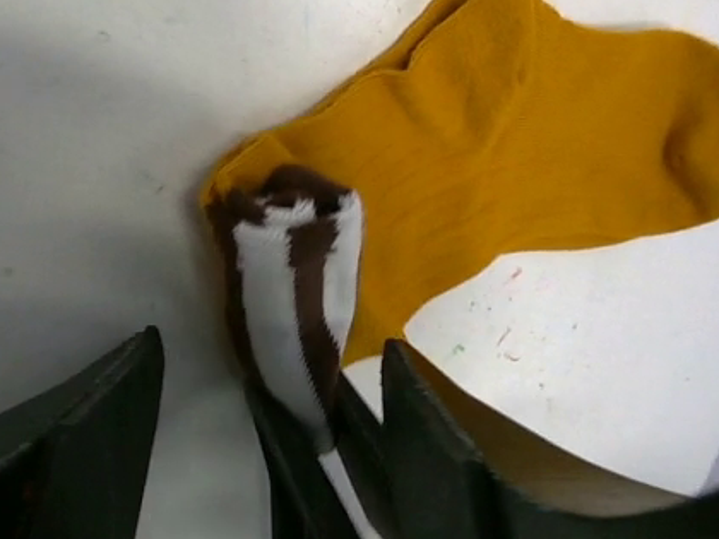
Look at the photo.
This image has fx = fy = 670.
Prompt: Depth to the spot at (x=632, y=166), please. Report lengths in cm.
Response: That's 27.7 cm.

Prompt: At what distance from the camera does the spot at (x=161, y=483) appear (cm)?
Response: 16.9 cm or so.

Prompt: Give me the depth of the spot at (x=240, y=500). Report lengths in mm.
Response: About 193 mm.

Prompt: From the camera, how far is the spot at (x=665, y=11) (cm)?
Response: I'd say 27.9 cm.

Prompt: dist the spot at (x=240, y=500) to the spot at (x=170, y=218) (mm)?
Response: Best guess: 93 mm.

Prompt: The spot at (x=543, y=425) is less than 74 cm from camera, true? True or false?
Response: True

